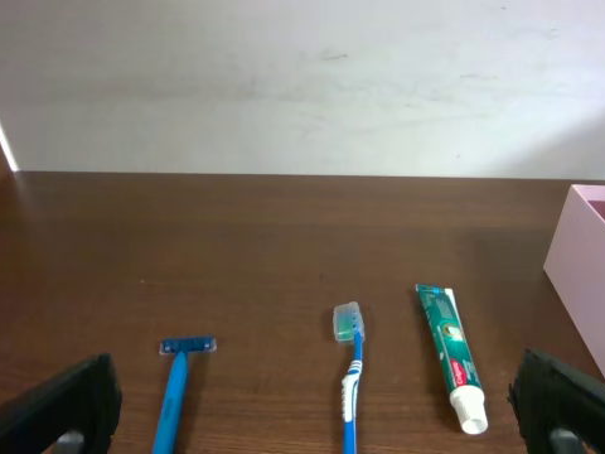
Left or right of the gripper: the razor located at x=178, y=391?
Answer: Left.
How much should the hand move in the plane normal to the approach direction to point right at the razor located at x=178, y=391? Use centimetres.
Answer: 9.5 cm to the left / 14.7 cm down.
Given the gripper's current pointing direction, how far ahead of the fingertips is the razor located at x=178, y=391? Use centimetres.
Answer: 12.7 cm.
